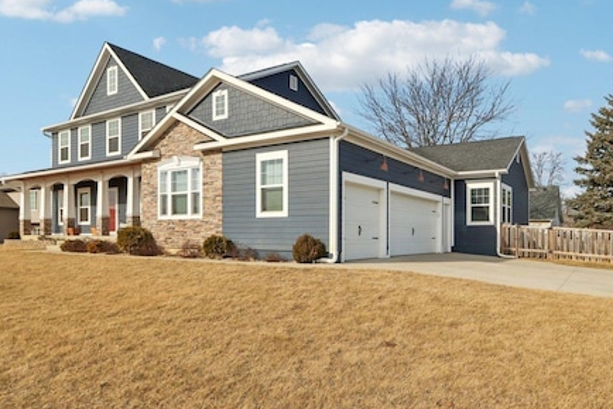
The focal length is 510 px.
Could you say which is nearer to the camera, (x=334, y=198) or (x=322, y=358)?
(x=322, y=358)

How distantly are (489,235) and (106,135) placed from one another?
19009mm

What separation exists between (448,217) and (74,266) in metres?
14.3

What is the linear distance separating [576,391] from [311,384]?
8.90 ft

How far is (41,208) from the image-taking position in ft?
89.4

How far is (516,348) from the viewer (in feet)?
20.5

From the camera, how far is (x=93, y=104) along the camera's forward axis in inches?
1070

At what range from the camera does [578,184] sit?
27187mm

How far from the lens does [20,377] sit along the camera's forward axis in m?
6.21

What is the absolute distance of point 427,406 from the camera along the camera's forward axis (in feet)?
16.4

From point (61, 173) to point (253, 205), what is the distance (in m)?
13.8

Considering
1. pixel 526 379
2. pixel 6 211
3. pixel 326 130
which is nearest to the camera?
pixel 526 379

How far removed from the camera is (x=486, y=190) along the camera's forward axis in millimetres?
21135

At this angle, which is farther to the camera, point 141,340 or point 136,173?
point 136,173

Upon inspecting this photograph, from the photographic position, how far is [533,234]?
19944 millimetres

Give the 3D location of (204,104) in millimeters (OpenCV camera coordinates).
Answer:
(-3432, -3394, 17387)

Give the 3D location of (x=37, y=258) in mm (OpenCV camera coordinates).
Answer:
(-7706, 1519, 15325)

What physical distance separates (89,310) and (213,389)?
3.85 metres

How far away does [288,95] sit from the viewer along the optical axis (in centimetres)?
2042

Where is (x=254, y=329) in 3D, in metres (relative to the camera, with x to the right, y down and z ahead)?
(-0.69, 1.69, 7.16)

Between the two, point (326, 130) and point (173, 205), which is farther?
point (173, 205)

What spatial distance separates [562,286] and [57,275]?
11.0 meters

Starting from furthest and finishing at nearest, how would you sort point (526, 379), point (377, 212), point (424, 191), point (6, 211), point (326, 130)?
point (6, 211) > point (424, 191) > point (377, 212) > point (326, 130) > point (526, 379)
